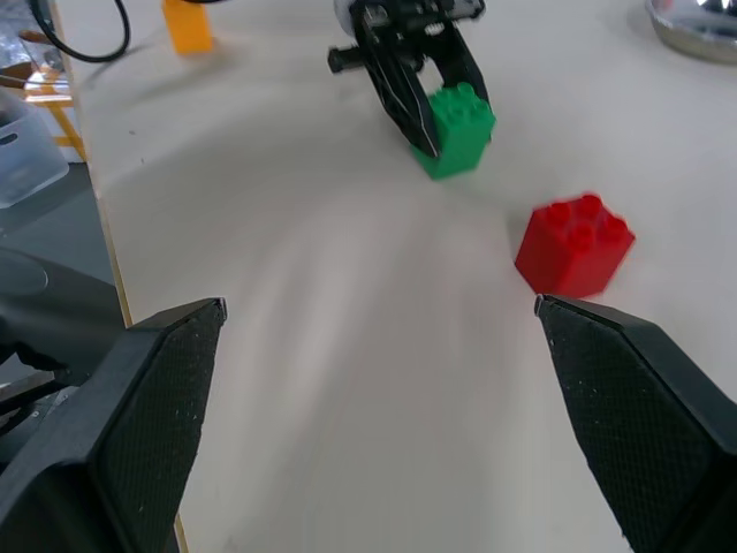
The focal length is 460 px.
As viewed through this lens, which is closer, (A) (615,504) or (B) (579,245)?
(A) (615,504)

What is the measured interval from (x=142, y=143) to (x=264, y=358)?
0.191m

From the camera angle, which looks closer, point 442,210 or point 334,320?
point 334,320

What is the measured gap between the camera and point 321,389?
184 millimetres

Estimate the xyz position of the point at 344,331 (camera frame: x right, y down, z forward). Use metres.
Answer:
(-0.008, 0.025, 0.203)

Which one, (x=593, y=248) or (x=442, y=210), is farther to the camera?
(x=442, y=210)

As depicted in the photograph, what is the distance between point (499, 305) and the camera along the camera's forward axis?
211 mm

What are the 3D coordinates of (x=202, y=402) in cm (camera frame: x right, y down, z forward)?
(-3.1, 2.5, 8.7)

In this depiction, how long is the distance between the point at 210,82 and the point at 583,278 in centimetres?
30.3

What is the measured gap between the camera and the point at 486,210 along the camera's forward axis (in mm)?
254

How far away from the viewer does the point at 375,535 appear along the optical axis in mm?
150

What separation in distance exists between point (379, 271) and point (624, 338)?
0.155 metres

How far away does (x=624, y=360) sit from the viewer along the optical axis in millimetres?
73

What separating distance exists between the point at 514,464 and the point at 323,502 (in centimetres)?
7.0

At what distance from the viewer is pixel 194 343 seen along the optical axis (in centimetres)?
8.1

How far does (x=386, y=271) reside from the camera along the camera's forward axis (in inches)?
8.87

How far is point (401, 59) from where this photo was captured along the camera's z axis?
254 millimetres

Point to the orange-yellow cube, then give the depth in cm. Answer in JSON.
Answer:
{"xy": [188, 24], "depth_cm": 36.2}
